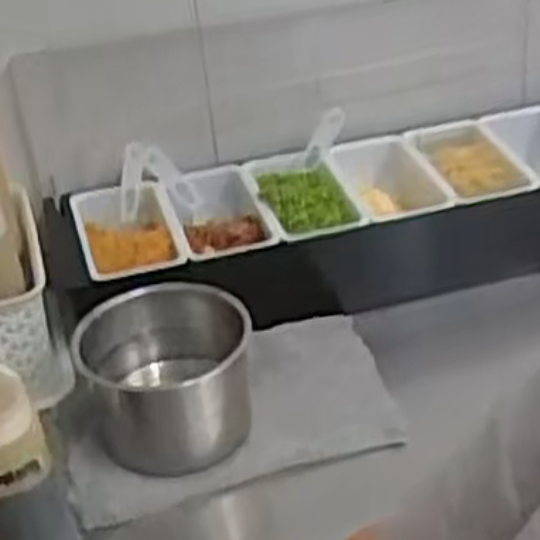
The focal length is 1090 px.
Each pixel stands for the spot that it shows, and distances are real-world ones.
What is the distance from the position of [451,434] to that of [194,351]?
20.3 cm

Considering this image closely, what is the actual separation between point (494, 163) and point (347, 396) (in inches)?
10.88

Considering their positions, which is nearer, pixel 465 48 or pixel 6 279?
pixel 6 279

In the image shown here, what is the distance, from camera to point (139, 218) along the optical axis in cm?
96.2

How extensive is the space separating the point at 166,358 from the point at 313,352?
0.118 metres

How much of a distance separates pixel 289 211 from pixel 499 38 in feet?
0.849

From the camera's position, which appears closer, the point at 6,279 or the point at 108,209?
the point at 6,279

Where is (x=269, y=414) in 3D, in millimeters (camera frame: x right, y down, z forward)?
(0, 107, 799)

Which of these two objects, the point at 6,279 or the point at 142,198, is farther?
the point at 142,198

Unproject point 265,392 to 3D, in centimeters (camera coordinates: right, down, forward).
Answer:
(-0.4, 9.4, 83.6)

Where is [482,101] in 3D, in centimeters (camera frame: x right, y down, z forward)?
(20.0, -15.7, 102.8)

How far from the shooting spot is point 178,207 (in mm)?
977

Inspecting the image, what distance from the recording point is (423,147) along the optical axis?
0.989 metres

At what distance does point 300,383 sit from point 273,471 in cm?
9.7

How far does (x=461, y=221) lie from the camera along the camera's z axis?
89.5cm

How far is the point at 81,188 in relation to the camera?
0.968 meters

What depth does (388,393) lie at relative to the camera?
0.826 meters

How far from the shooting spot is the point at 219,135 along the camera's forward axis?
3.321 feet

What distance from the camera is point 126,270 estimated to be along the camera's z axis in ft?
2.787

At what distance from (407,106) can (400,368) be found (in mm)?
269

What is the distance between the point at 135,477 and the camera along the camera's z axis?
76.3 cm
